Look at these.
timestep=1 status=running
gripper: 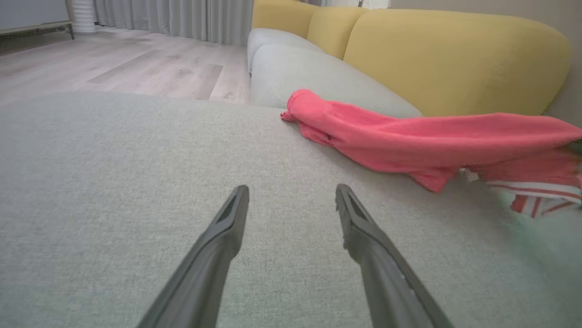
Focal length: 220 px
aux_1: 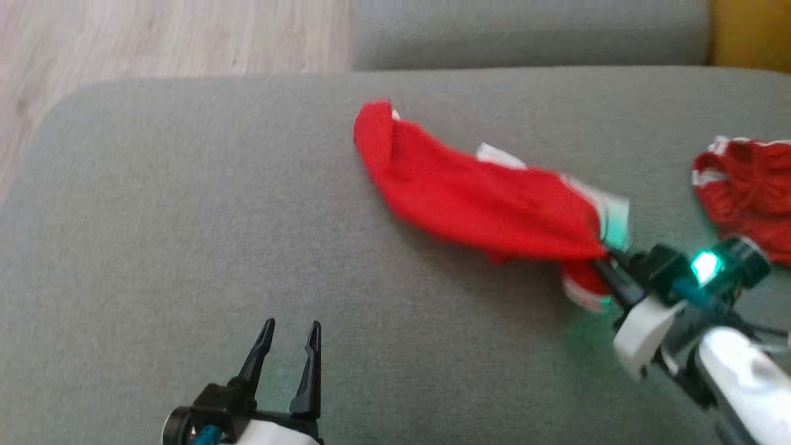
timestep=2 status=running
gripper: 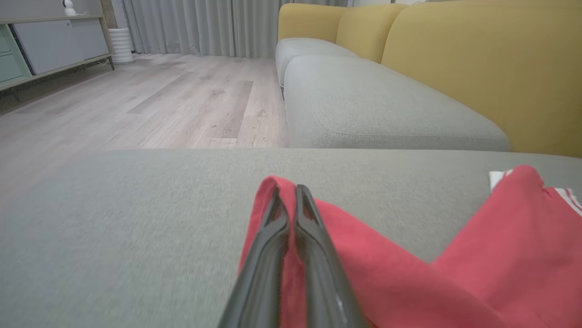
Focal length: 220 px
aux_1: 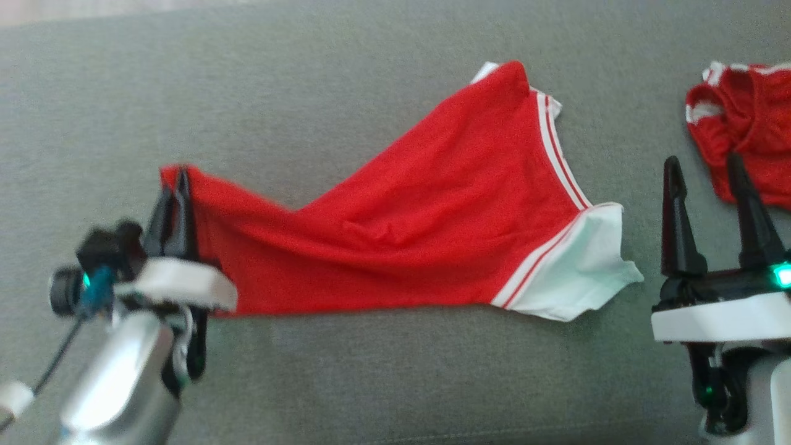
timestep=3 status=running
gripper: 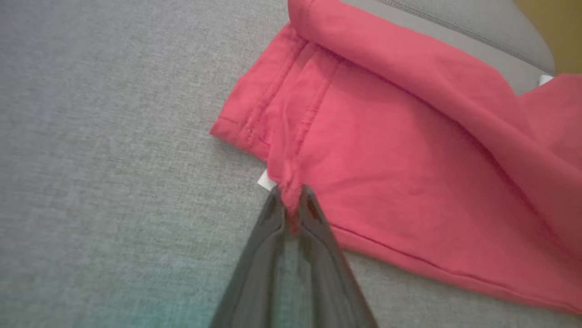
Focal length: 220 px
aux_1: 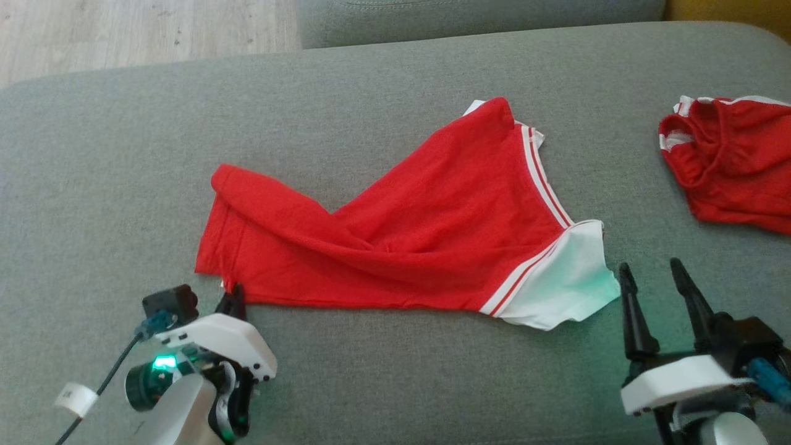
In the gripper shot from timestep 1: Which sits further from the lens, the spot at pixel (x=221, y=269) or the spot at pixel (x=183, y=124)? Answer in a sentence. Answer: The farther one is the spot at pixel (x=183, y=124).
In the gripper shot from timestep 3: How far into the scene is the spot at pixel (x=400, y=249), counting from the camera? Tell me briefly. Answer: About 4.0 in from the camera.
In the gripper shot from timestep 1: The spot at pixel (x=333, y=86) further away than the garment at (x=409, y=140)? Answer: Yes.
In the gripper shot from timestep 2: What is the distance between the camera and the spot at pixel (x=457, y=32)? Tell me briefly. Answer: Around 31.6 in.
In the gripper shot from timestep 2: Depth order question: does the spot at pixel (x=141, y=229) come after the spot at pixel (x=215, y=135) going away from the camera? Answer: No.
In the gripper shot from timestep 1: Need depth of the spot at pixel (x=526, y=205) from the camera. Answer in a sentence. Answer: It's about 9.1 in away.
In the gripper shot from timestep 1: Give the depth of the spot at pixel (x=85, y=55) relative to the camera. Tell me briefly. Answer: 65.6 in.
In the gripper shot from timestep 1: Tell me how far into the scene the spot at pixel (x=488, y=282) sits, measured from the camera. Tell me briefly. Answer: Roughly 7.6 in from the viewpoint.
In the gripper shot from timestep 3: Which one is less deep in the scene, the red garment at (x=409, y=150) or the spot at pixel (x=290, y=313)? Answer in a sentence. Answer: I'd say the spot at pixel (x=290, y=313).
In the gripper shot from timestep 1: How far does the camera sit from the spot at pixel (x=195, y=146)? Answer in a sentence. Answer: The camera is 10.2 in from the spot at pixel (x=195, y=146).
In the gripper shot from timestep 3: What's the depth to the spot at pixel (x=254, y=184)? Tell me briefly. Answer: Somewhere near 4.0 in.
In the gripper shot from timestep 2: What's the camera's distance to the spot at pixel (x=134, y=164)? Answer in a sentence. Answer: It's about 11.9 in away.
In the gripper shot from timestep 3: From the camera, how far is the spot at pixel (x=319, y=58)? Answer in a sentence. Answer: That's 5.3 in.
